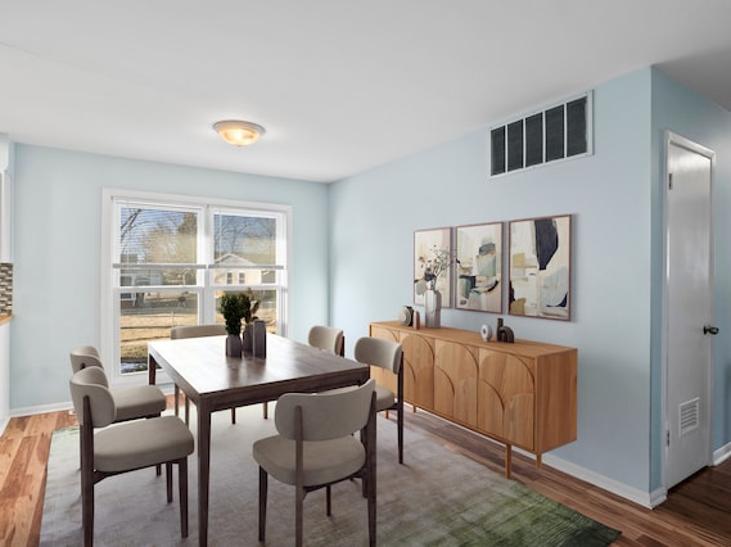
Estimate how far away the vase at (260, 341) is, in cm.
284.4
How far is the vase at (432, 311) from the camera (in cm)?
380.9
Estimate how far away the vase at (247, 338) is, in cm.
294.7
